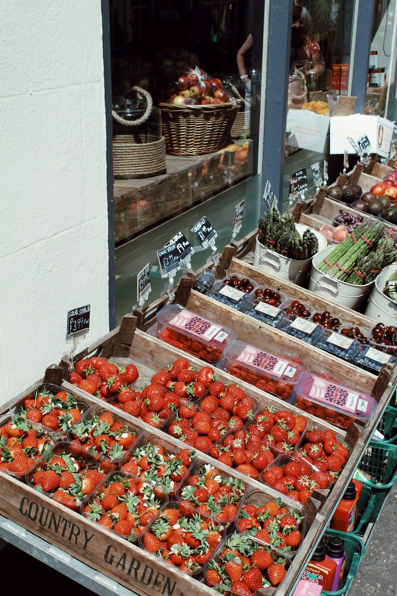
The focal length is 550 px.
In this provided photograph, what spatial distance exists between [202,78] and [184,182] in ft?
2.48

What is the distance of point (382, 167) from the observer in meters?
5.43

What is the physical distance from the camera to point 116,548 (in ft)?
5.62

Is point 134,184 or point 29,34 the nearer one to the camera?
point 29,34

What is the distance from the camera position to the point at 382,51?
7.05 metres

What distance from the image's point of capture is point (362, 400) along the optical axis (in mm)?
2479

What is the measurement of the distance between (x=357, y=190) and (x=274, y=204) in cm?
133

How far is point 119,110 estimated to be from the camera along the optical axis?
320cm

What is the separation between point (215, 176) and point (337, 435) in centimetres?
245

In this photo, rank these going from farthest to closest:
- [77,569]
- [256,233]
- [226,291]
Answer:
[256,233], [226,291], [77,569]

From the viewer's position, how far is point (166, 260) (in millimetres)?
2797

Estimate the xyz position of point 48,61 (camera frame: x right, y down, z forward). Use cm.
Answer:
(-63, -99, 228)

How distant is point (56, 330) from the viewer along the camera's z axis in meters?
2.75

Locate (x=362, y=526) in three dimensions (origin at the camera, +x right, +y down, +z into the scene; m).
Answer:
(0.87, 1.21, 2.91)

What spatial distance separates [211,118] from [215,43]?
678mm

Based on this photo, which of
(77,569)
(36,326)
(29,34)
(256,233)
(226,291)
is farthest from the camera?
(256,233)

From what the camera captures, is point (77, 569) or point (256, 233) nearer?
point (77, 569)

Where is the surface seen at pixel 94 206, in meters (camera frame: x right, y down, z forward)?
(-0.52, -0.46, 2.76)

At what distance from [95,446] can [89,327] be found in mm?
893

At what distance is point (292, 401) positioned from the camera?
8.40ft

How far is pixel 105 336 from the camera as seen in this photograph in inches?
103

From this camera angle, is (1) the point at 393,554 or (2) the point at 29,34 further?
(1) the point at 393,554

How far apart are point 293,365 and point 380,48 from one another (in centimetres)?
590
